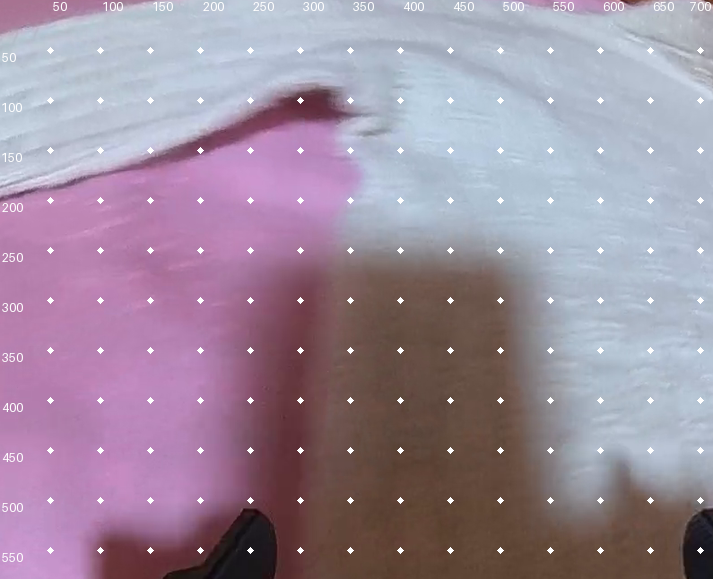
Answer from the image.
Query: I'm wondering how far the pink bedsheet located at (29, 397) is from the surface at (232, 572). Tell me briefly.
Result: Around 0.108 m.
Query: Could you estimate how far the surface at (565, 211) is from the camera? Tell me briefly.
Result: Looks like 0.200 m.
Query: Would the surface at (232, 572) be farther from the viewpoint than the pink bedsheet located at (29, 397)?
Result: no
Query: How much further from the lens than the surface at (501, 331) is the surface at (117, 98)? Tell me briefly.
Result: It's 0.042 m deeper.
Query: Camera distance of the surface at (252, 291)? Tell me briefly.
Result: That's 0.186 m.
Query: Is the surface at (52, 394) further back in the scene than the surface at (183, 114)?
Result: no
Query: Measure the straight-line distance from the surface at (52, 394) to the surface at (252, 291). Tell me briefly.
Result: That's roughly 0.076 m.
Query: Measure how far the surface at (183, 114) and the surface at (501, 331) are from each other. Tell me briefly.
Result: Close to 0.146 m.
